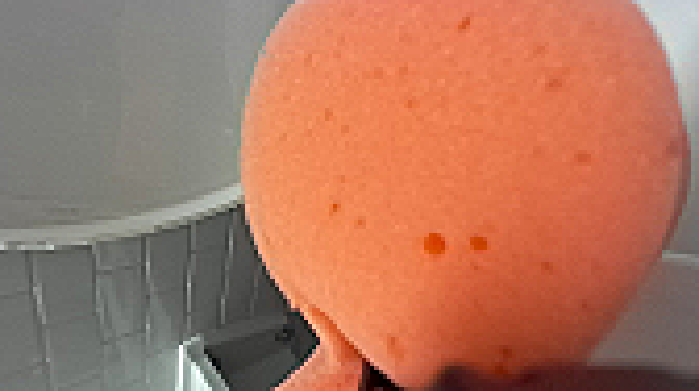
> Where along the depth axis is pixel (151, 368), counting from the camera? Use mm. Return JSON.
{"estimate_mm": 770}
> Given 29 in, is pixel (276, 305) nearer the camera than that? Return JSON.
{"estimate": false}
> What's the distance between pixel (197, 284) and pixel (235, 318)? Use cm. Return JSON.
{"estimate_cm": 16.3}
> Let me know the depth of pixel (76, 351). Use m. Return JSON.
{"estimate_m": 0.642}
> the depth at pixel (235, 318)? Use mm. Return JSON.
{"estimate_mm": 861}
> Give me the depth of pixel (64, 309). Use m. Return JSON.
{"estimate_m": 0.594}
